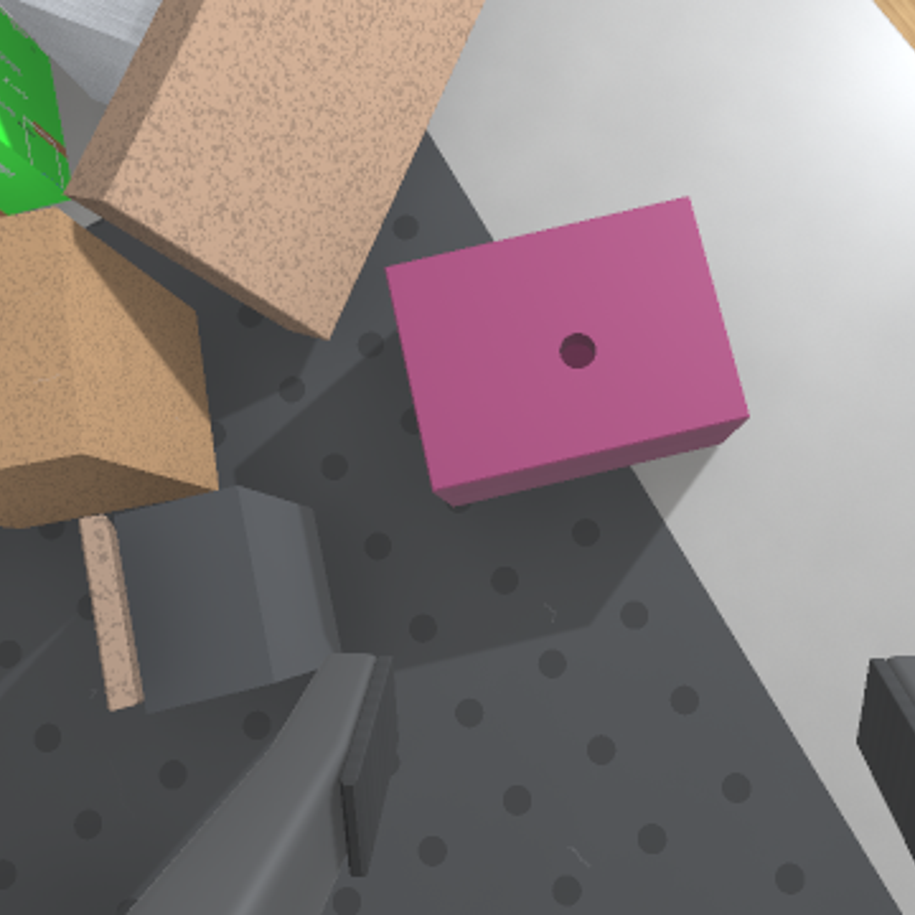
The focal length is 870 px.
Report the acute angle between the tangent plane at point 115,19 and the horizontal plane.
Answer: about 1 degree
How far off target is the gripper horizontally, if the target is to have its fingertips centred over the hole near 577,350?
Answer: about 7.7 centimeters
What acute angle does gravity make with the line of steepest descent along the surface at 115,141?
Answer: about 61 degrees
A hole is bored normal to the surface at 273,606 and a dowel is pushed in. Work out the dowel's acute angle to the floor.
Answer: about 1 degree
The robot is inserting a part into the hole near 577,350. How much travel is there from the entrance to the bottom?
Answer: about 1.1 centimeters
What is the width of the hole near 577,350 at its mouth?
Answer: about 1.0 centimeters
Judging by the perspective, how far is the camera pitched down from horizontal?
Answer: about 79 degrees
